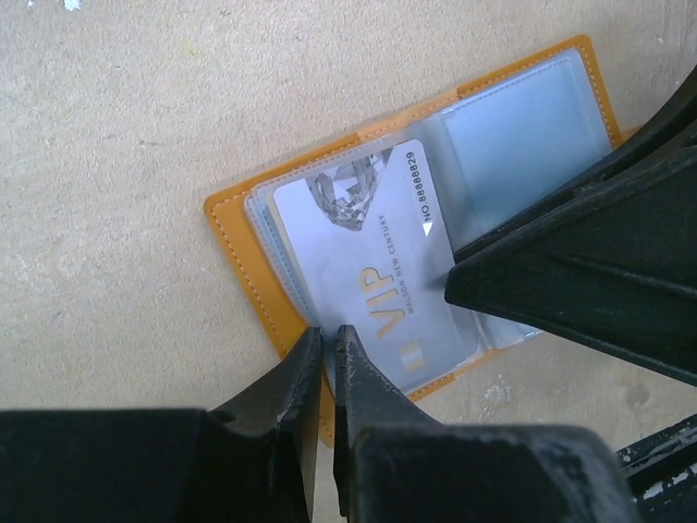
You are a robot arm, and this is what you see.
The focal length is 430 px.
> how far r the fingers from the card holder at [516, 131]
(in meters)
About 0.102 m.
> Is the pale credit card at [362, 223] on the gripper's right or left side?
Confirmed: right.
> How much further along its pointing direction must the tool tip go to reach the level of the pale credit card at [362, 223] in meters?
The pale credit card at [362, 223] is 0.027 m ahead.
